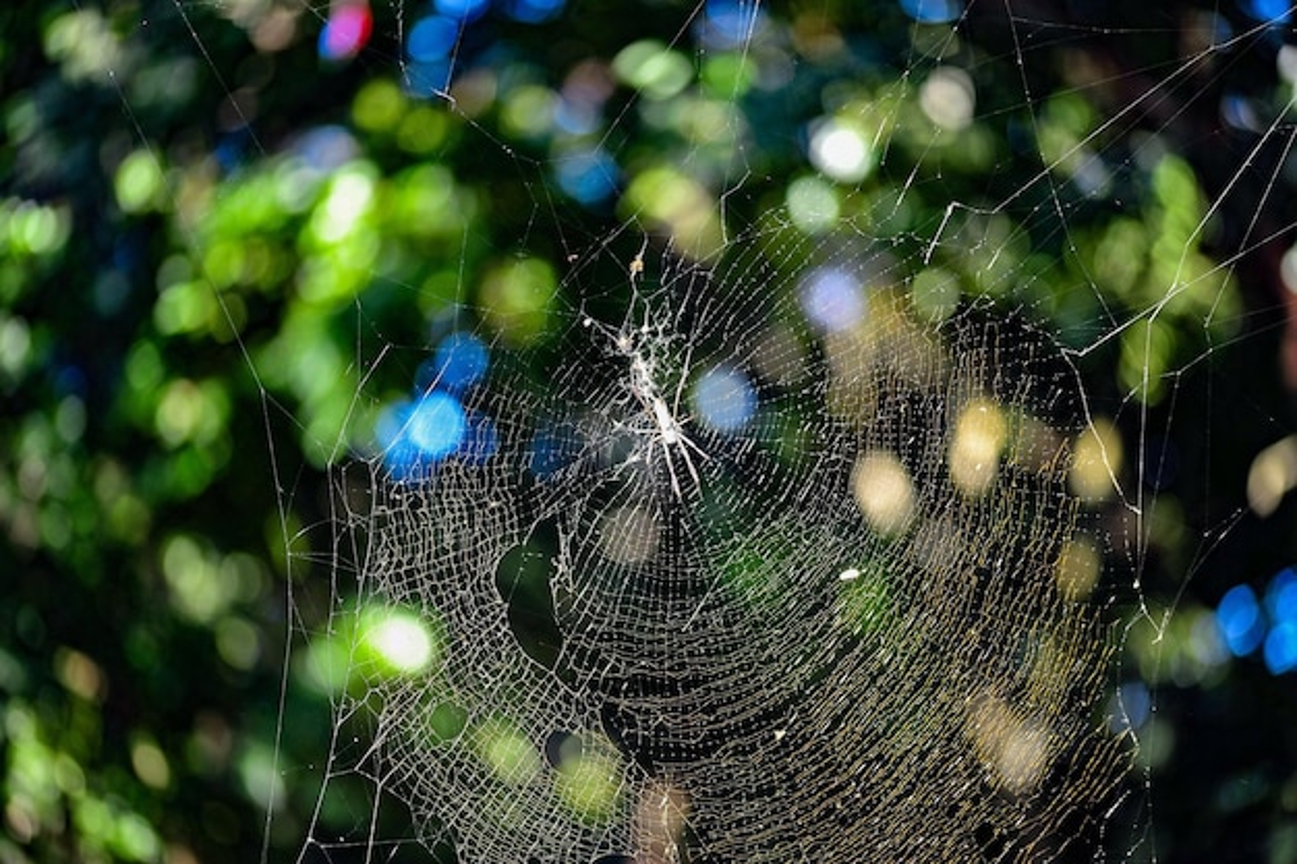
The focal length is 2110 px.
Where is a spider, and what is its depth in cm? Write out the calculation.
Position in the image: (659, 409)
Edge pixels: (589, 318), (695, 483)
Size in pixels = sqrt((695 - 589)**2 + (483 - 318)**2) = 196 px
Real size ~ 3.8 cm
Depth = focal length * real size / size in pixels = 2110 * 3.8 / 196 = 40.9 cm
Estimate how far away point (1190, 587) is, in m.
0.353
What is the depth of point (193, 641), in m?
0.343
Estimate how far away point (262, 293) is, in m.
0.347
